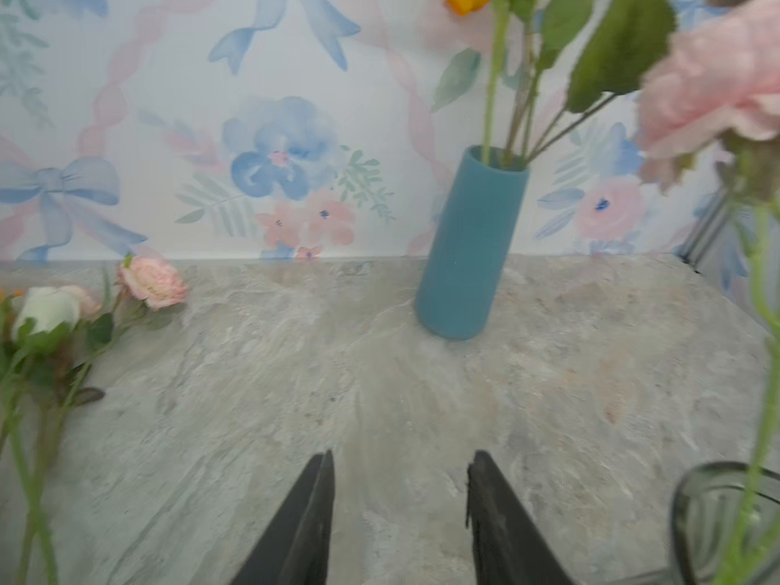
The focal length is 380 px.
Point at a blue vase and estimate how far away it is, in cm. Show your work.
Location: (479, 218)
Endpoints: (443, 336), (500, 149)
Span in pixels = sqrt((500 - 443)^2 + (336 - 149)^2) = 195 px
True span: about 22.3 cm
Depth = focal length * true span / span in pixels = 380 * 22.3 / 195 = 43.5 cm
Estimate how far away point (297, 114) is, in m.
0.487
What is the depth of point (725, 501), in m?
0.159
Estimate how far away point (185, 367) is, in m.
0.403
